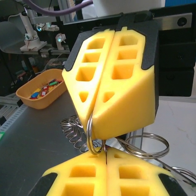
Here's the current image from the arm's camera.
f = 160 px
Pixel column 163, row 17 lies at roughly 11 cm from the camera.
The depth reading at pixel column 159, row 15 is 11 cm.
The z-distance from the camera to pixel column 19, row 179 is 47 cm.
